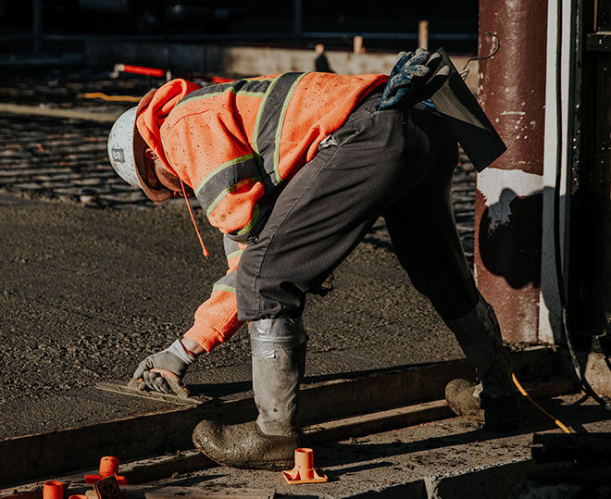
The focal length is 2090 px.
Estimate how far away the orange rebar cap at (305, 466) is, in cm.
706.6
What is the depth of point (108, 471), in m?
6.793
